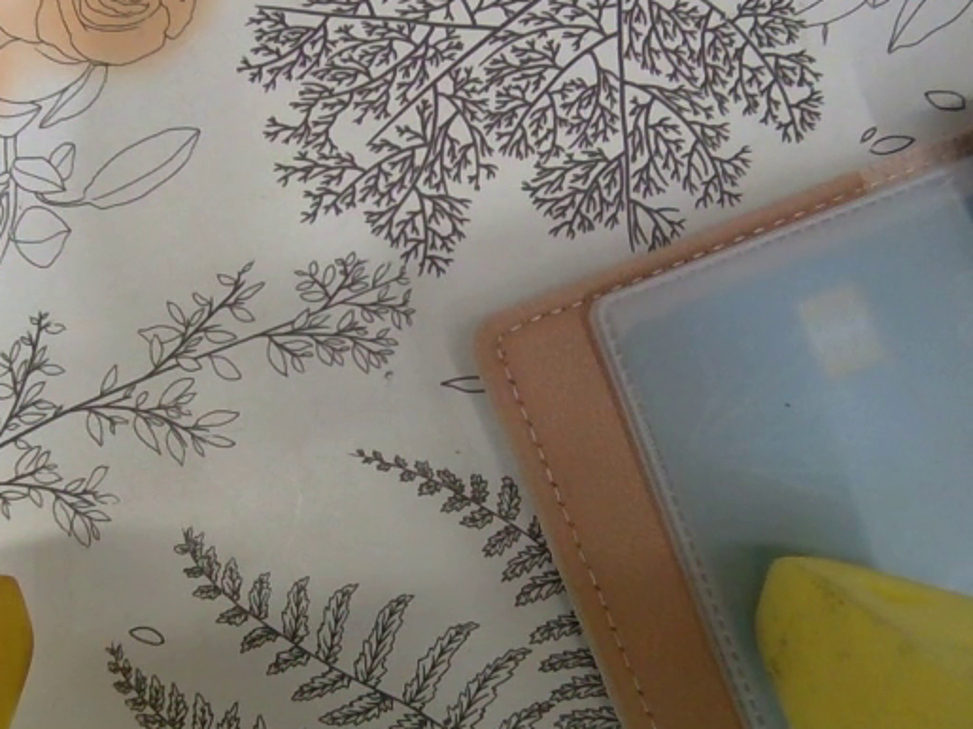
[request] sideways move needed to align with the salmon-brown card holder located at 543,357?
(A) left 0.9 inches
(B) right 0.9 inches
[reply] B
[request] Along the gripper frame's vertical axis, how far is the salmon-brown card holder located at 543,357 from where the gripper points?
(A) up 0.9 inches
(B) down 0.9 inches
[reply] A
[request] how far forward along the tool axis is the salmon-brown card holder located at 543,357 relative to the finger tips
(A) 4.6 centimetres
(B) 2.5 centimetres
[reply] B
